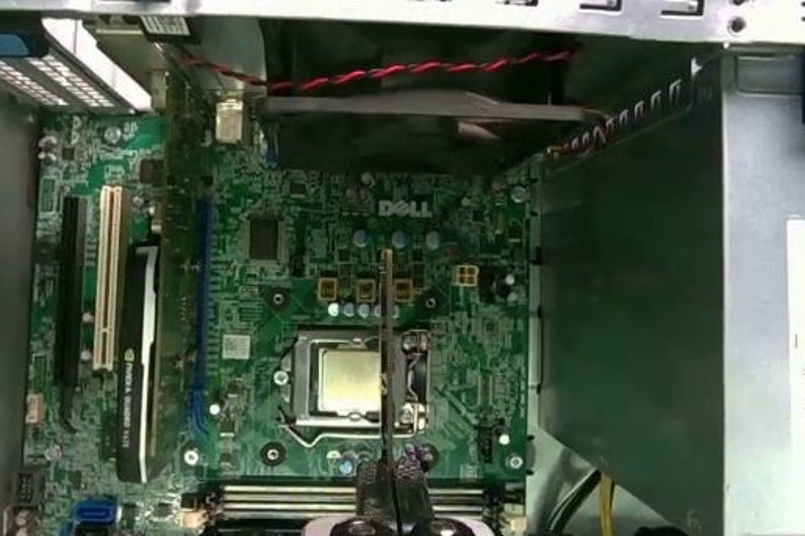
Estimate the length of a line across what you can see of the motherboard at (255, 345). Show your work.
Real size ≈ 24.2 cm
Opposite edges: (32, 343), (526, 349)
Size in the image = √((526 − 32)² + (349 − 343)²) = 494 px
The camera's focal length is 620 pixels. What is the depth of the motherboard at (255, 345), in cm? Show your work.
Distance from the camera = focal length × real size / size in the image = 620 × 24.2 / 494 = 30.4 cm
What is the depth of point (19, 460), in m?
0.295
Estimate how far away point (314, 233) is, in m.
0.308
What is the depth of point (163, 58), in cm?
22.6
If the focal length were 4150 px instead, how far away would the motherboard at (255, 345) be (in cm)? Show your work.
Distance from the camera = focal length × real size / size in the image = 4150 × 24.2 / 494 = 203.3 cm
